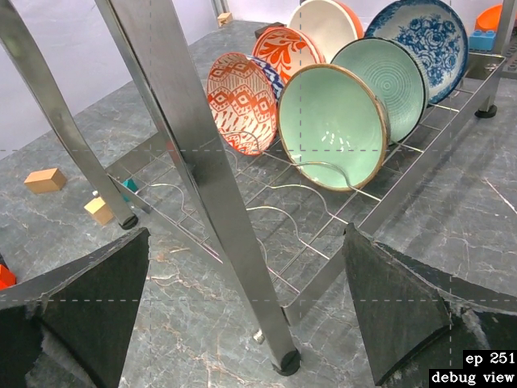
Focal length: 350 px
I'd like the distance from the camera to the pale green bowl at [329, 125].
34.3 cm
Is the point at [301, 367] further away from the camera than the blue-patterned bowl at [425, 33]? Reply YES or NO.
NO
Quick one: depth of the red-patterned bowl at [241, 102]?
44.5 cm
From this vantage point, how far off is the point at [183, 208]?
43.3 cm
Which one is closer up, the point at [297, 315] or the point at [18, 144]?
The point at [297, 315]
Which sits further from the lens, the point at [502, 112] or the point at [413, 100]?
The point at [502, 112]
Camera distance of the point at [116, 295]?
11.0 cm
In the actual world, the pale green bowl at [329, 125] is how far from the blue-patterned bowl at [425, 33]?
17.7 cm
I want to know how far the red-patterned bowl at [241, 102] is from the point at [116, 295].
36.8 cm
